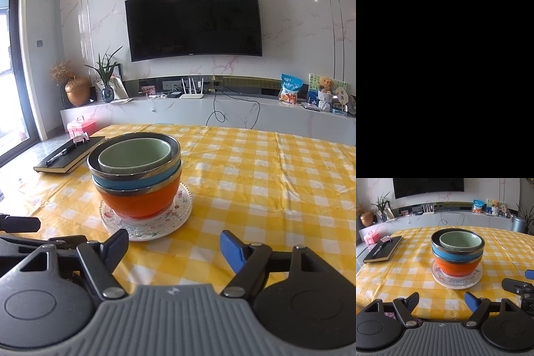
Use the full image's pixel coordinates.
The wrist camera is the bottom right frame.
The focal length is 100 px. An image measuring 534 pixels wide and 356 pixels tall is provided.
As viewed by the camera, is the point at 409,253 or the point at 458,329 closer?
the point at 458,329

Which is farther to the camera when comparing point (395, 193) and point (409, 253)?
point (395, 193)

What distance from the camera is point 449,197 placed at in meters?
1.448

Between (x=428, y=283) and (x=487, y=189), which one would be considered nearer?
(x=428, y=283)

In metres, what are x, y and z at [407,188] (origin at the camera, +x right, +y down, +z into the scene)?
(-0.598, -1.312, 1.237)

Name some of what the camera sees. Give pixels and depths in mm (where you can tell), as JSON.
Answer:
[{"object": "white plate", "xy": [463, 286], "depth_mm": 240}, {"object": "black notebook", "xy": [385, 249], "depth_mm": 383}, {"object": "green bowl", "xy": [460, 242], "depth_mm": 248}, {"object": "blue bowl", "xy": [455, 255], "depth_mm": 191}, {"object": "patterned glass plate", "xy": [478, 272]}, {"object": "orange bowl", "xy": [455, 268], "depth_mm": 209}]

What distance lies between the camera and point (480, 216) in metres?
1.408

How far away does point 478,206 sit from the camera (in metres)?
1.467

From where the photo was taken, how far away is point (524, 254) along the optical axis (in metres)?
0.367

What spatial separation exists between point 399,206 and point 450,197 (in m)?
0.927

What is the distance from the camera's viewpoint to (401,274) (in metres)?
0.294

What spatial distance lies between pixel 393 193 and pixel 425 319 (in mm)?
2034

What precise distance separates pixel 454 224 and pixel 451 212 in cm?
19.7

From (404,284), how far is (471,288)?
0.179m

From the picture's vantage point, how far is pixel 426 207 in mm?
1523

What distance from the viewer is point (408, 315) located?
0.067 metres

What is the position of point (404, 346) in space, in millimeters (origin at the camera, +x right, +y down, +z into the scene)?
(-20, 40, 37)

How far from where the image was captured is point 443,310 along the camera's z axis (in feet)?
0.673
